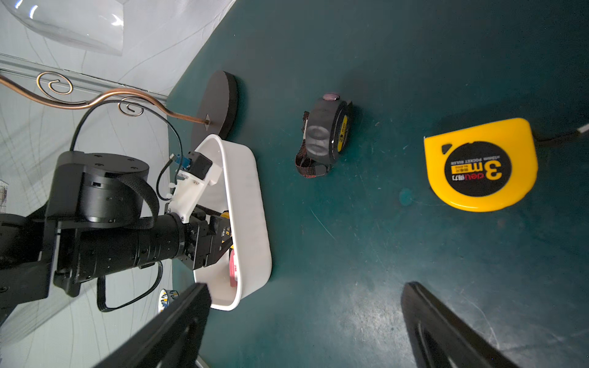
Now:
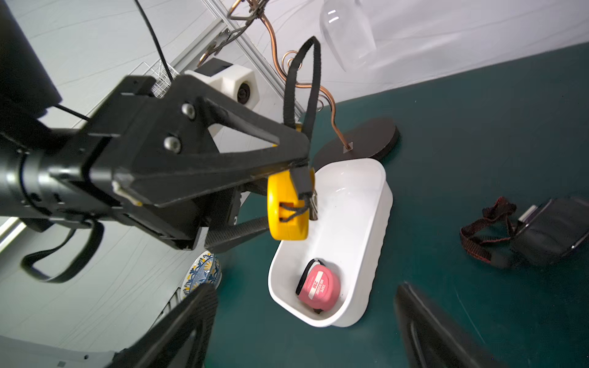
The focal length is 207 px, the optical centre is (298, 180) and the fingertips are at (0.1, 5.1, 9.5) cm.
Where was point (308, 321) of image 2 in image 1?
[226, 308]
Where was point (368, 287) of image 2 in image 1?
[266, 244]
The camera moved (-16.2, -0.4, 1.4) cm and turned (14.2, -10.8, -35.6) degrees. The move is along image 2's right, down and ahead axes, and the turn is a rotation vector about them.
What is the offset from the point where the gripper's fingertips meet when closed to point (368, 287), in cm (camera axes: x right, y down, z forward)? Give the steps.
Match in image 1: (266, 244)
Lens distortion: small
Without the rotation = (266, 244) rotated by (-14.2, 10.8, 35.6) degrees = (252, 278)
Shift in x = 252 - 368 = -116 px
Pixels from centre = 252 - 298 = -46 px
Depth = (focal length * move right - pixels from centre * move ahead) / shift = (207 * (-16.2) - (-46) * 1.4) / (-116) = (-3353.4 - (-64.4)) / (-116) = -3289 / (-116) = 28.4 cm
Right of the camera: about 9.6 cm
Down from the camera: about 13.8 cm
Offset = (right, down, depth) - fingertips = (9.6, 13.8, 28.4) - (0.1, 5.1, 9.5) = (9.5, 8.7, 18.9) cm
Between the fingers? no
